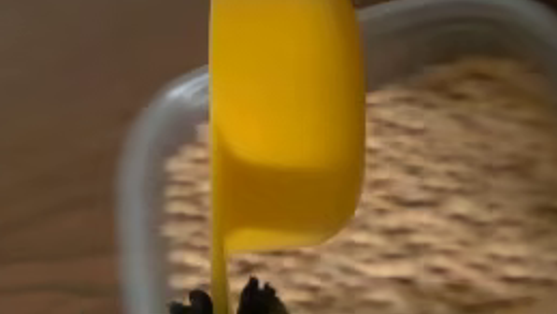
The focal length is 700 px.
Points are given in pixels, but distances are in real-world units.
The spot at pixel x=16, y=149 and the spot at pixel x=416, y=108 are 23.5 cm apart.
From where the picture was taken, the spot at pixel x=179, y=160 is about 26.6 cm away.
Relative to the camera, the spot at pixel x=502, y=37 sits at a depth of 22.7 cm.
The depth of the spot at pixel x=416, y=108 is 25.0 cm.
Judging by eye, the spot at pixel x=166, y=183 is 26.3 cm from the camera.
